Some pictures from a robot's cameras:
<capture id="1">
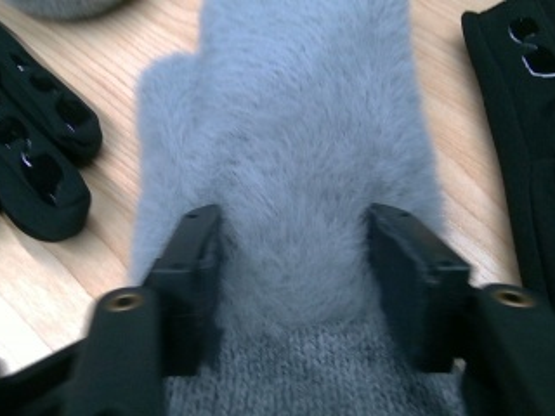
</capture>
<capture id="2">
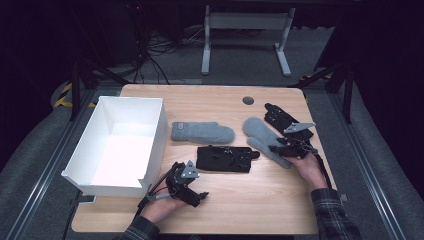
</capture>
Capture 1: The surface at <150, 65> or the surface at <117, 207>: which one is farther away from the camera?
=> The surface at <150, 65>
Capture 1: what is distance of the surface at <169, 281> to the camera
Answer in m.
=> Around 0.07 m
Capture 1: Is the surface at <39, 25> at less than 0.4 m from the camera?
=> Yes
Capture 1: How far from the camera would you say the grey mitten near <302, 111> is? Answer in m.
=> Around 0.11 m
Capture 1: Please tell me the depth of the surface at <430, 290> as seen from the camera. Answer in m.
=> Around 0.07 m
